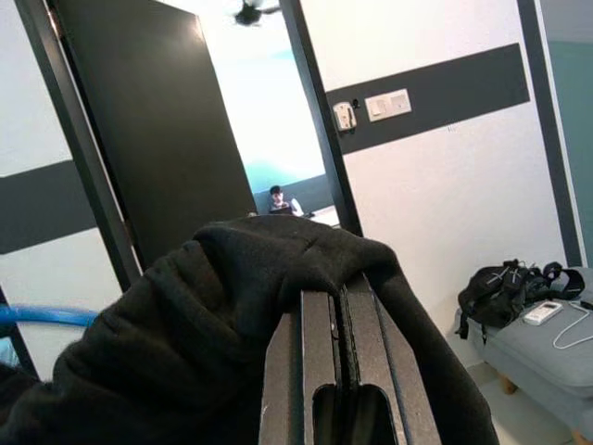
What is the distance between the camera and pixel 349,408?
roughly 2.6 in
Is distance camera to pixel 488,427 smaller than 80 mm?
nope
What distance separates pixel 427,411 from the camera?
roughly 2.4 in
